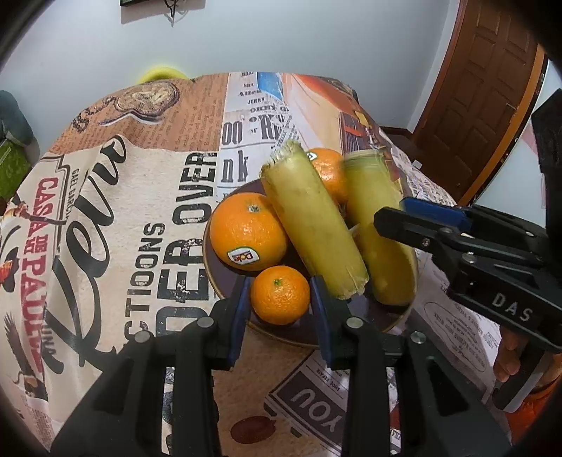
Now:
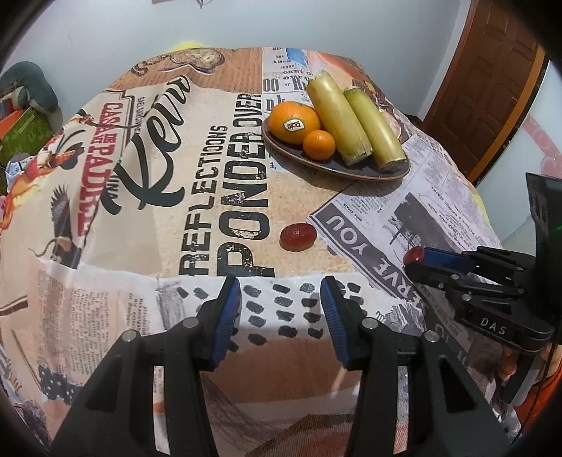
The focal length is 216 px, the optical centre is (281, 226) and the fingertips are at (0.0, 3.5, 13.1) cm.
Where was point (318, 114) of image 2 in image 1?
[283, 227]
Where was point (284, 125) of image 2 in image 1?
[228, 256]
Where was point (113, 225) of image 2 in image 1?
[63, 386]
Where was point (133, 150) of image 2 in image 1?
[55, 282]
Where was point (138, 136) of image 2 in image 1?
[58, 259]
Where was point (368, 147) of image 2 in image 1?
[360, 283]
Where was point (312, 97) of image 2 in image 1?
[273, 201]
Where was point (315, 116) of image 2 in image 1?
[277, 231]
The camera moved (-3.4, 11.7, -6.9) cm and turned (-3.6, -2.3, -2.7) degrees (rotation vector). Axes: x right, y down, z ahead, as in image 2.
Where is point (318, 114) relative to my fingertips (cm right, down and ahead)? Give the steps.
Match in image 1: (283, 227)
Lens distortion: too large to triangulate
Estimated depth ≈ 21.8 cm
Right of the camera ≈ 4.2 cm
Down from the camera ≈ -12.6 cm
From the fingertips = (right, down, depth) - fingertips = (4.2, -12.6, 21.8) - (0.0, 3.5, 13.1) = (4.2, -16.1, 8.7) cm
Between the fingers? no
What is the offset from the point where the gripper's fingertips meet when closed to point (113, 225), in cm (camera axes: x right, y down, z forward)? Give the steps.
Match in image 1: (63, 386)
Lens distortion: too large to triangulate
Estimated depth ≈ 14.4 cm
Right of the camera ≈ -14.4 cm
Down from the camera ≈ -0.1 cm
From the fingertips = (right, down, depth) - fingertips = (-14.4, -0.1, 14.4) - (0.0, 3.5, 13.1) = (-14.4, -3.6, 1.3) cm
Between the fingers? no
